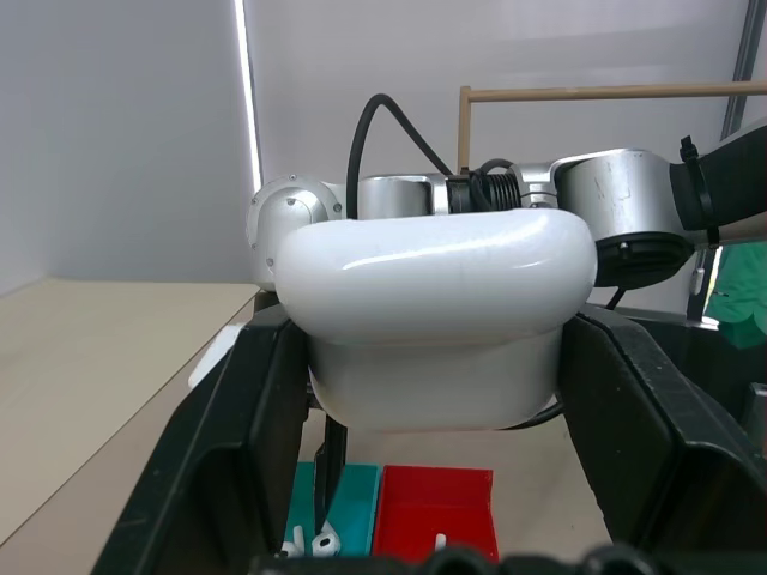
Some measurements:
Query: Hey, how wide's the case, in centimeters? Number only.
Result: 4.5
Query: What's the camera depth reading for the case, in centimeters? Number only.
Result: 7.5
